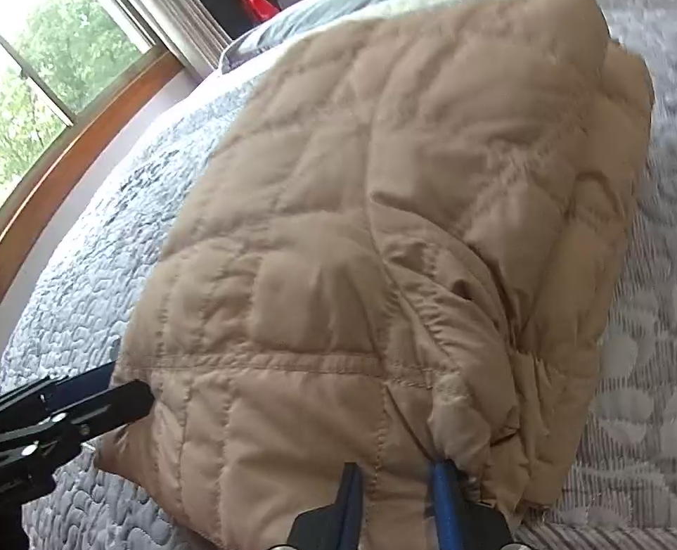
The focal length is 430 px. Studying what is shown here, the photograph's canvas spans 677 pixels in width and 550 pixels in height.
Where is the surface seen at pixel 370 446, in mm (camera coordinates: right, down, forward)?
(8, 48, 114)

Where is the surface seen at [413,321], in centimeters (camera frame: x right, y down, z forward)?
(2.1, 1.3, 12.1)

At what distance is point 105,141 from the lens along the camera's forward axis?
172.5cm

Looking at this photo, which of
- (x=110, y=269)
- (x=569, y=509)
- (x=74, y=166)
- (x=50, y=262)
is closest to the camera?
(x=569, y=509)

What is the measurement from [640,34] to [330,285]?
15.53 inches

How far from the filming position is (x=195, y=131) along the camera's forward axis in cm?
68.2

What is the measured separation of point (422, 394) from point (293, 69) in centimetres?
22.3

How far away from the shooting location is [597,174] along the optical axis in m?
0.128

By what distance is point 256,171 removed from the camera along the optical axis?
202mm

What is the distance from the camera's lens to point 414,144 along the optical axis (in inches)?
5.85

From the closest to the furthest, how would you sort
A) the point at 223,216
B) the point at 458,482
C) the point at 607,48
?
the point at 458,482, the point at 607,48, the point at 223,216

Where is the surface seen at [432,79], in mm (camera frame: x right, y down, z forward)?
(35, -82, 162)

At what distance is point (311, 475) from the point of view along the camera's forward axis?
0.120 m

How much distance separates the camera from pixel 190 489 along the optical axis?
0.152 metres

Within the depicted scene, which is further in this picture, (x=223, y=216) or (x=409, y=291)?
(x=223, y=216)

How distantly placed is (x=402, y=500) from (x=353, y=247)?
0.079 m

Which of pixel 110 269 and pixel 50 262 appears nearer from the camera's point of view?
pixel 110 269

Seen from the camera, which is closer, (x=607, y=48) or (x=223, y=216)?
(x=607, y=48)

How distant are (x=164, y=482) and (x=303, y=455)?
9.1cm

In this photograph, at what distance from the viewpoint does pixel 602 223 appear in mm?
128

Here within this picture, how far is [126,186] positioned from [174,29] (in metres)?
1.680

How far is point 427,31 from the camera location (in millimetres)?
185

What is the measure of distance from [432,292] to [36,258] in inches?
71.06
